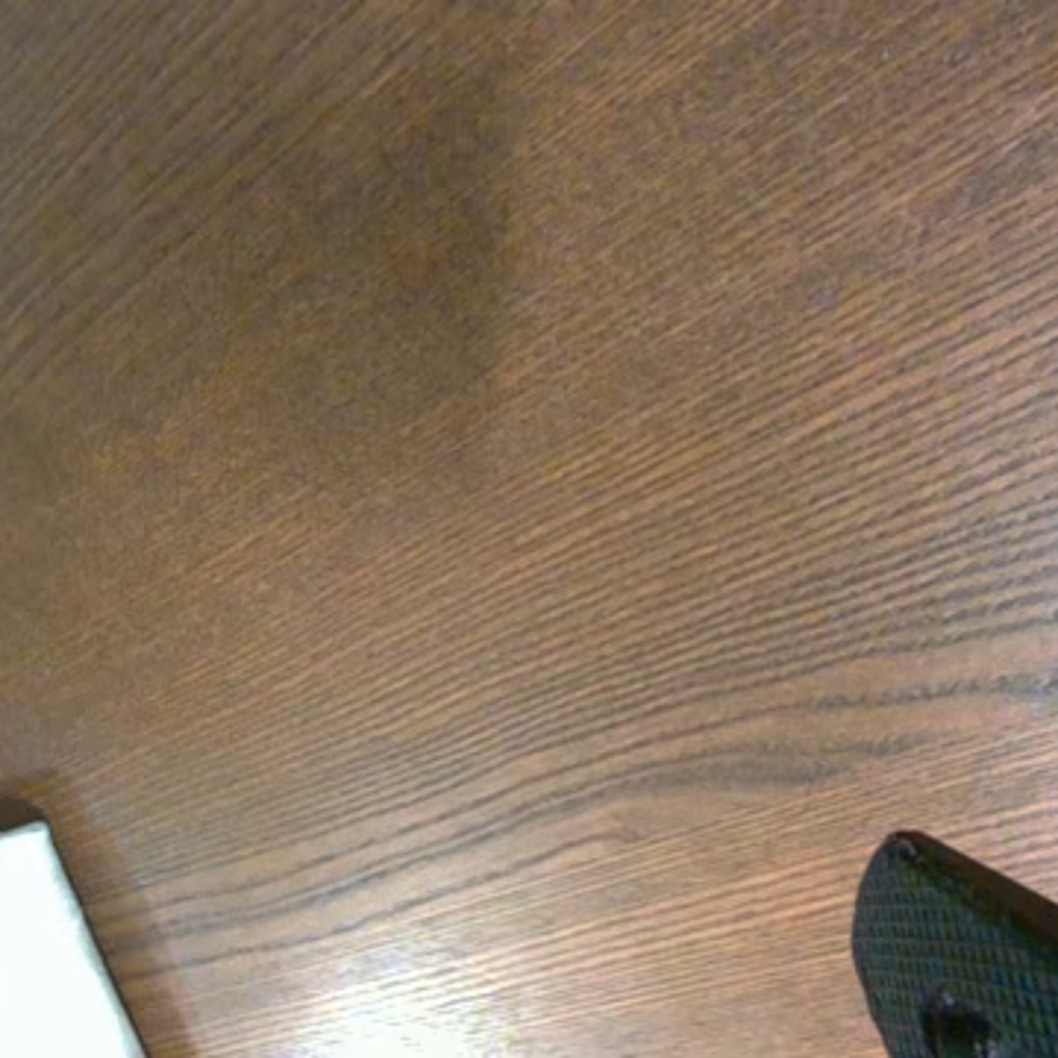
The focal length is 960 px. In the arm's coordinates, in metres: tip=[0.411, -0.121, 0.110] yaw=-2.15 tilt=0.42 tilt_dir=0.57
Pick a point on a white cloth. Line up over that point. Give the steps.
White cloth: at (45, 1009)
Where the gripper would land: (633, 558)
Error right in the picture ≈ -0.185 m
Error up in the picture ≈ -0.182 m
Picture right, in the arm's axes = (cos(yaw), sin(yaw)) = (cos(-2.15), sin(-2.15)) = (-0.547, -0.837)
Picture up, in the arm's axes = (-sin(yaw), cos(yaw)) = (0.837, -0.547)
Move = error right × picture right + error up × picture up = -0.185 × (-0.547, -0.837) + (-0.182) × (0.837, -0.547) = (-0.051, 0.254) m
Goal = tip + move = (0.411, -0.121) + (-0.051, 0.254) = (0.360, 0.133) m
Distance to move = √((-0.051)² + 0.254²) = 0.259 m
Lined up before the move (within 0.02 m)? 0.259 ≥ 0.02, so no
